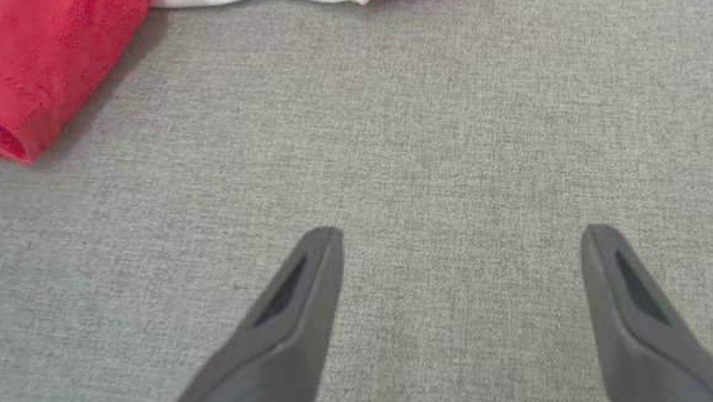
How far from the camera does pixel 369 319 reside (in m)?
0.171

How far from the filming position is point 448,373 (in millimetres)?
159

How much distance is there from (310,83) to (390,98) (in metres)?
0.030

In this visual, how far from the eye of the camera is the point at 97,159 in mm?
219

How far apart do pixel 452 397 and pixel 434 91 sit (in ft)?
0.334

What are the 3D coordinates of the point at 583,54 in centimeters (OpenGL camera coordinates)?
(8.1, 5.3, -20.4)

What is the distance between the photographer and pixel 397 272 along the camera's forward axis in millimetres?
175

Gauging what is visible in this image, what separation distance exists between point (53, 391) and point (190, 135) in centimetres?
8.5

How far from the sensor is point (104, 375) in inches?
7.15

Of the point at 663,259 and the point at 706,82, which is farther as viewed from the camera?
the point at 706,82

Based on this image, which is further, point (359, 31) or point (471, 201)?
point (359, 31)

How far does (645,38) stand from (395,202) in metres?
0.112

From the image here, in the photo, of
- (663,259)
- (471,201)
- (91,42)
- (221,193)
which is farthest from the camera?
(91,42)

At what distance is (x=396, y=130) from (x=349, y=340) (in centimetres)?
7.0

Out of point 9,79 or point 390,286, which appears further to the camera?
point 9,79

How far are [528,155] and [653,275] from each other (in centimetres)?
5.3

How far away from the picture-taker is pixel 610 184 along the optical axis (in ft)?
0.572

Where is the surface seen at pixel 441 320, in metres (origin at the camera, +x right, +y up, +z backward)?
(0.024, -0.033, -0.166)

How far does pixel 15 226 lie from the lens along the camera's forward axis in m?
0.212

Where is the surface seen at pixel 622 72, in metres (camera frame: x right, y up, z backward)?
(0.092, 0.045, -0.196)

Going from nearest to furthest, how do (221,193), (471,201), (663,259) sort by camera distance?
(663,259) < (471,201) < (221,193)

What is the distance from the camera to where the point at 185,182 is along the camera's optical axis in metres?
0.206

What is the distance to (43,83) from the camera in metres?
0.212
